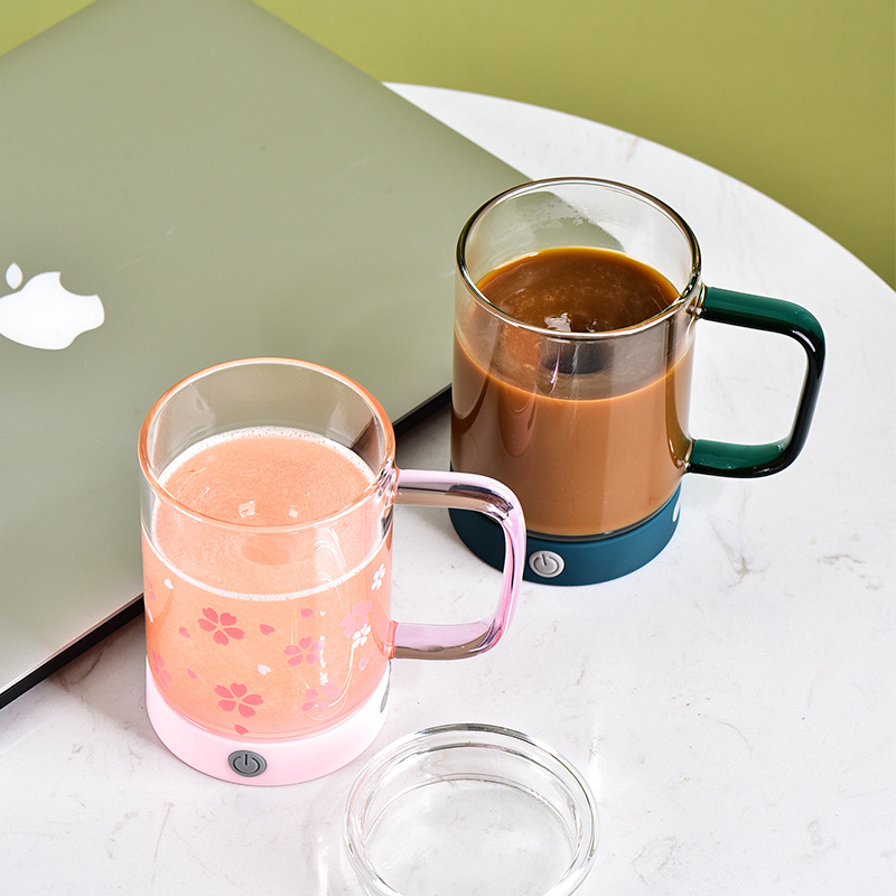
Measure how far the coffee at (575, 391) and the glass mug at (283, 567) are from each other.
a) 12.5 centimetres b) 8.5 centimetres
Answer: a)
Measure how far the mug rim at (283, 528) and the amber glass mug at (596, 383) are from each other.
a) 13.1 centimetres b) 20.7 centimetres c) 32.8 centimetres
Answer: a)
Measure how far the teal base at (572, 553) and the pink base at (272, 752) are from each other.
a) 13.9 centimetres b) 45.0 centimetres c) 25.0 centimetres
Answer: a)
